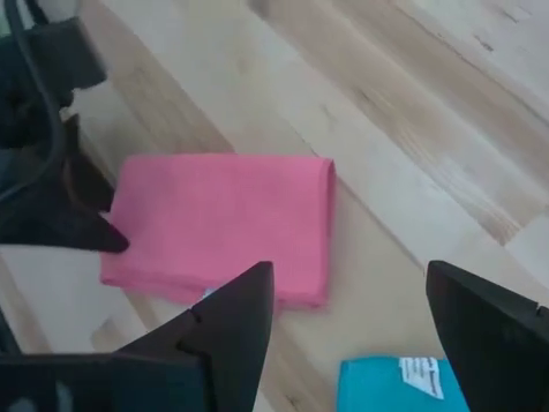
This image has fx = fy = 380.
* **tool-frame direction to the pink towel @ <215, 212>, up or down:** down
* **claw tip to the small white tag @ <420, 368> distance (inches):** 5.5
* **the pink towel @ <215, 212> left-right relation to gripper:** left
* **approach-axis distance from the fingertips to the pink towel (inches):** 5.5
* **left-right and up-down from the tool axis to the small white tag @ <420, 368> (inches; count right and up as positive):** 2.0, -4.2
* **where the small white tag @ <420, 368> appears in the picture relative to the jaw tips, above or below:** below
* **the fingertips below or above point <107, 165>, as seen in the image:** below
